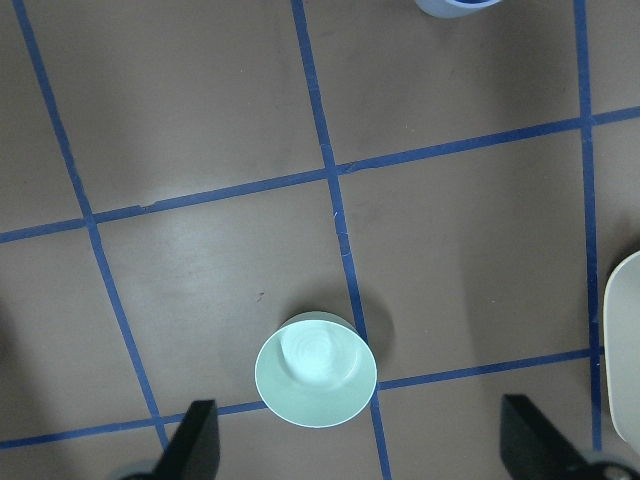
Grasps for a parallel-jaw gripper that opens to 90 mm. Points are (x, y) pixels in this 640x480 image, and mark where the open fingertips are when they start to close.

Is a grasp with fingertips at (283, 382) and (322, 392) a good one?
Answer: No

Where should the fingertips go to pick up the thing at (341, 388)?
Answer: [[348, 366], [383, 368]]

